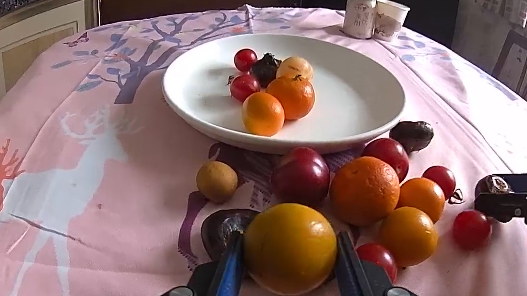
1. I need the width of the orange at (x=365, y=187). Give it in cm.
4.6cm.
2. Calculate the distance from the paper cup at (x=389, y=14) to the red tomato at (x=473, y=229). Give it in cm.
51.7cm.
